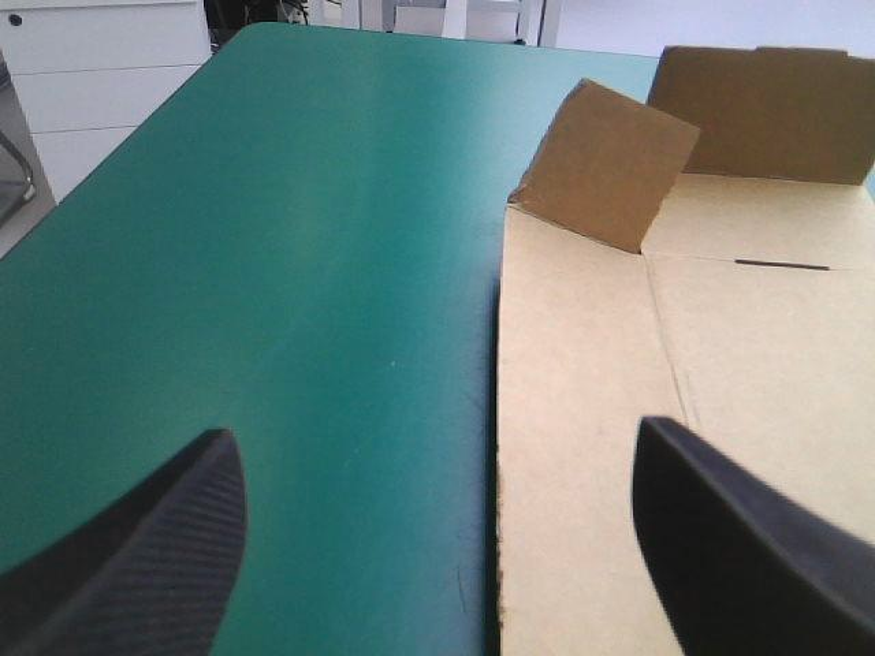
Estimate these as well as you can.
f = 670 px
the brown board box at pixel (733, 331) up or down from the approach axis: down
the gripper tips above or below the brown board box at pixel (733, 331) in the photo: below
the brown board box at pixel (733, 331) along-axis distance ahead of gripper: 10 in
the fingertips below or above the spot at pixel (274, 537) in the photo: above
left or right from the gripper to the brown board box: right
